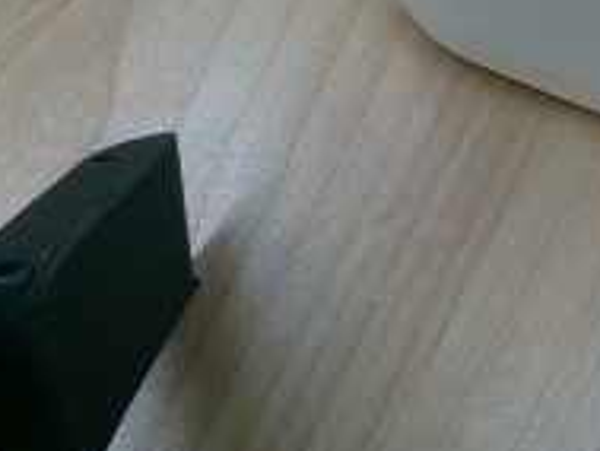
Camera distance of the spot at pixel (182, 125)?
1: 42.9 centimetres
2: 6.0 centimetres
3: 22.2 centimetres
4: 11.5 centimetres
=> 4
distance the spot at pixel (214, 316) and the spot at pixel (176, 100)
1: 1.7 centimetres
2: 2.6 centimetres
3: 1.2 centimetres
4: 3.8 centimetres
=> 4
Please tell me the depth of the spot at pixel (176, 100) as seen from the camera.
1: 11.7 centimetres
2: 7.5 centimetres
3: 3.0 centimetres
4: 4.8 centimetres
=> 1
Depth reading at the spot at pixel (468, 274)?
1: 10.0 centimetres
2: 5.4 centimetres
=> 1
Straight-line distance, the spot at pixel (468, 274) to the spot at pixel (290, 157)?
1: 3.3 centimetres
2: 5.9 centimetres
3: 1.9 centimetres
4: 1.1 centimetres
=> 1
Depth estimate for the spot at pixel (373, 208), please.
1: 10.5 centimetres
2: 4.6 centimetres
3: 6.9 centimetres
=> 1
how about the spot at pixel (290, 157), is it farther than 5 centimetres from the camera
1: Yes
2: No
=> 1
